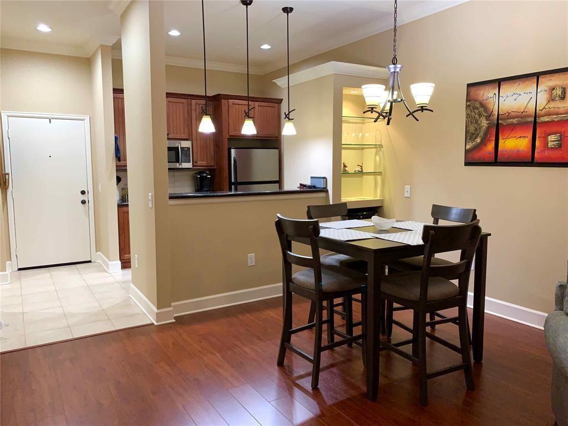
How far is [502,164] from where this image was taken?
11.9 feet

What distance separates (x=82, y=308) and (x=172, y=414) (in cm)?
216

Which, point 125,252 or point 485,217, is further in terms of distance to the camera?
point 125,252

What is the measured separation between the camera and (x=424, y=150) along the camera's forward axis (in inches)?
169

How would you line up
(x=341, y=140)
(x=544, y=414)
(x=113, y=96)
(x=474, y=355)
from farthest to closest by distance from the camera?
(x=113, y=96), (x=341, y=140), (x=474, y=355), (x=544, y=414)

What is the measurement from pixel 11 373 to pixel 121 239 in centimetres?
293

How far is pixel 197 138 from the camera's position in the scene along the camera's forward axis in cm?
606

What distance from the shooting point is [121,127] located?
558 centimetres

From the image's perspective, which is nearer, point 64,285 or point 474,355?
point 474,355

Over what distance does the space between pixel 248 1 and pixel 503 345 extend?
368cm

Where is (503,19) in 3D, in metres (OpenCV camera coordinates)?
(1.84, -1.62, 3.52)

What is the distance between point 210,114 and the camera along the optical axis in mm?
6309

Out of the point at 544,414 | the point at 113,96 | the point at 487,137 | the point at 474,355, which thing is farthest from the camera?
the point at 113,96

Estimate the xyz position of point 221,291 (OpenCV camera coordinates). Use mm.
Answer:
(-602, 750, 4012)

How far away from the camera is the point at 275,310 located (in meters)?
3.89

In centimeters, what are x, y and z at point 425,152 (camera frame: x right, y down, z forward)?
(145, -62, 430)

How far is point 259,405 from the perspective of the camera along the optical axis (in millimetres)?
2357

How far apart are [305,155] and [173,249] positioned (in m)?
2.06

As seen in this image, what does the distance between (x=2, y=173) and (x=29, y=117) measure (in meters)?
0.80

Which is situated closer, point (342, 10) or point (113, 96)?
point (342, 10)

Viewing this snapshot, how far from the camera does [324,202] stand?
4578mm

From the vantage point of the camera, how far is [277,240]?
4332 millimetres

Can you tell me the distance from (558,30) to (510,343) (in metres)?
2.39
